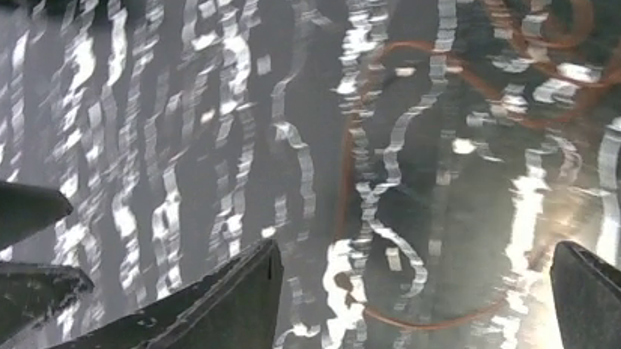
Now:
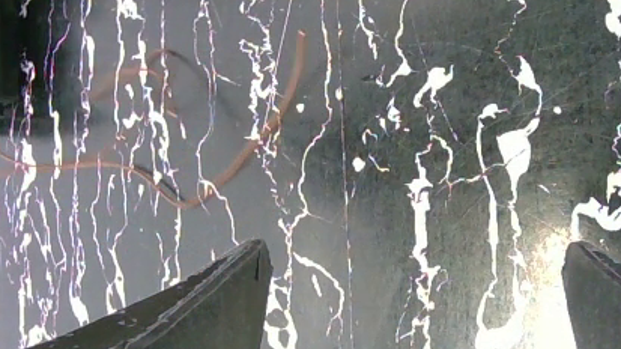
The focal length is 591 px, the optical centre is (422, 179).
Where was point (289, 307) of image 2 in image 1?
[361, 275]
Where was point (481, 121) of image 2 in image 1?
[615, 133]
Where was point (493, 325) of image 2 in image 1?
hidden
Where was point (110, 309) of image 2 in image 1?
[159, 230]
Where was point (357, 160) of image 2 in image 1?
[463, 143]
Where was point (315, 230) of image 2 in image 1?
[402, 205]
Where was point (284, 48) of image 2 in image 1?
[397, 4]
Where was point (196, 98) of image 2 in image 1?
[284, 35]
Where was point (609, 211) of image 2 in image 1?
out of view
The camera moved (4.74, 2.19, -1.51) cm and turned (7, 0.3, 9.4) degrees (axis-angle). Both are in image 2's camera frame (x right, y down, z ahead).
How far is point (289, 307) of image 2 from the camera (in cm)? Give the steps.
In image 1: (361, 275)
Lens distortion: small
Without the rotation = (361, 275) rotated by (-7, -0.3, -9.4) degrees = (379, 360)
Parallax in x = 379 − 289 = 90 px
Pixels from centre = 379 − 422 = -43 px
Depth = (focal length × move right − pixels from centre × move ahead) / parallax = (591 × 4.74 − (-43) × (-1.51)) / 90 = (2801.34 − 64.93) / 90 = 2736.41 / 90 = 30.4 cm
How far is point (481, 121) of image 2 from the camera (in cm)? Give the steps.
In image 1: (615, 133)
Lens distortion: small
Without the rotation = (615, 133) rotated by (-7, -0.3, -9.4) degrees = (606, 175)
Parallax in x = 606 − 481 = 125 px
Pixels from centre = 606 − 422 = 184 px
Depth = (focal length × move right − pixels from centre × move ahead) / parallax = (591 × 4.74 − 184 × (-1.51)) / 125 = (2801.34 − (-277.84)) / 125 = 3079.18 / 125 = 24.6 cm
